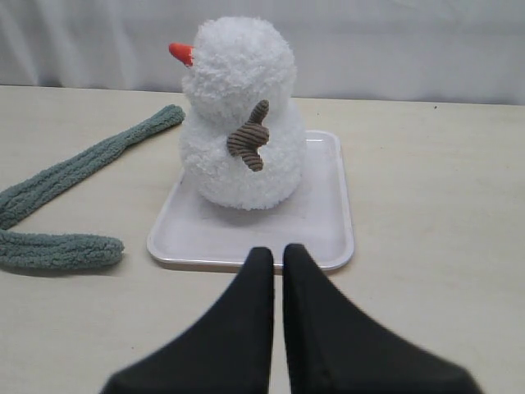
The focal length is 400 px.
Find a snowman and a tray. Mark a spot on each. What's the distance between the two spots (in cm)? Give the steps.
Snowman: pixel (243, 135), depth: about 33.7 cm
Tray: pixel (195, 231), depth: about 41.2 cm
Difference in the image plane: about 10.4 cm
Depth difference = 41.2 - 33.7 = 7.5 cm
Total distance = sqrt(difference in the image plane^2 + depth difference^2) = sqrt(10.4^2 + 7.5^2) = 12.8 cm
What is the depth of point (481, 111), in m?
0.635
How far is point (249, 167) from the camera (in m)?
0.337
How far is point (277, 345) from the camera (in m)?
0.308
